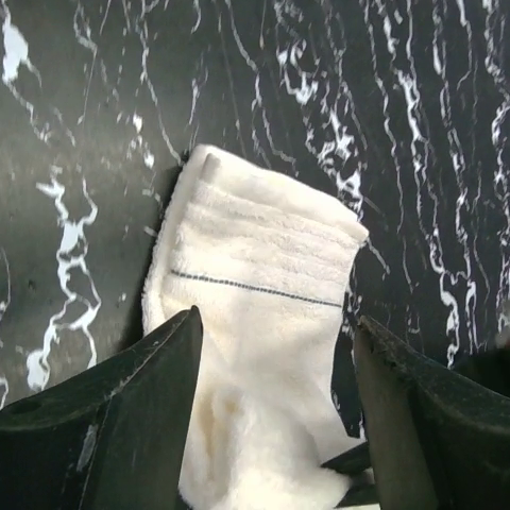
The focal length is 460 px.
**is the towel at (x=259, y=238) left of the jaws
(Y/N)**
Y.

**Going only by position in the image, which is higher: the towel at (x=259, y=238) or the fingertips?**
The towel at (x=259, y=238).

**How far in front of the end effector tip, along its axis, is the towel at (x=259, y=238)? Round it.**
0.12 m.

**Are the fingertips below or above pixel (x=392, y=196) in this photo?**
Below.

